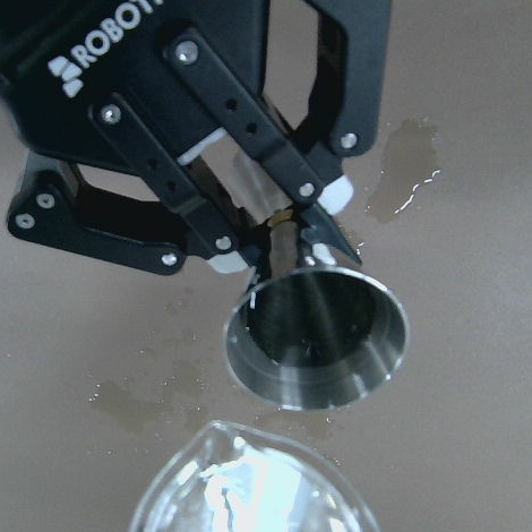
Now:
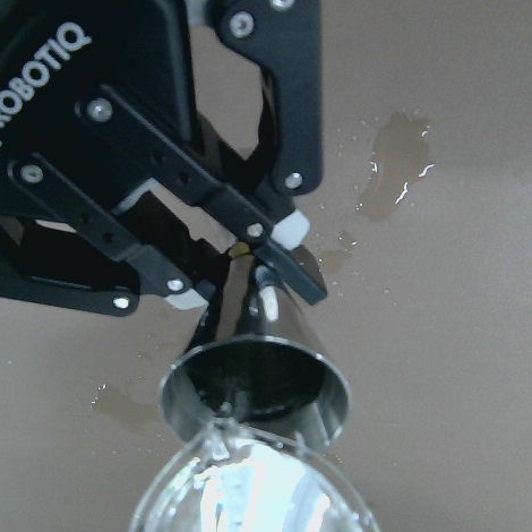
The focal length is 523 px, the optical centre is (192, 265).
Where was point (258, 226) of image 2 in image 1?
[310, 186]
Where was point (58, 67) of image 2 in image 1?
[150, 10]
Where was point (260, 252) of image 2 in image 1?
[306, 215]
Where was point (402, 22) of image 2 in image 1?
[416, 33]
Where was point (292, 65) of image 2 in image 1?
[361, 27]
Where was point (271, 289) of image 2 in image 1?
[321, 244]
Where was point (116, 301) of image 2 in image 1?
[164, 258]
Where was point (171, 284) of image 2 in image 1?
[219, 243]
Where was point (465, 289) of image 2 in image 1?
[466, 291]
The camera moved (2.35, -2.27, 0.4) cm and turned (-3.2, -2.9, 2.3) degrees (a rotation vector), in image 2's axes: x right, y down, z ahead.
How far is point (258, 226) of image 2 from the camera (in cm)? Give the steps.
In image 1: (310, 186)
Lens distortion: small
Without the rotation = (310, 186) rotated by (3.2, 2.9, -2.3) degrees = (336, 149)
Parallax in x = 336 - 258 = 78 px
Pixels from centre = 336 - 192 = 144 px
Depth = (focal length * move right - pixels from centre * move ahead) / parallax = (523 * 2.35 - 144 * 0.4) / 78 = (1229.05 - 57.6) / 78 = 1171.45 / 78 = 15.0 cm
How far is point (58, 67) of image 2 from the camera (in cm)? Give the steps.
In image 1: (150, 10)
Lens distortion: small
Without the rotation = (150, 10) rotated by (3.2, 2.9, -2.3) degrees = (165, -25)
Parallax in x = 165 - 58 = 107 px
Pixels from centre = 165 - 192 = -27 px
Depth = (focal length * move right - pixels from centre * move ahead) / parallax = (523 * 2.35 - (-27) * 0.4) / 107 = (1229.05 - (-10.8)) / 107 = 1239.85 / 107 = 11.6 cm
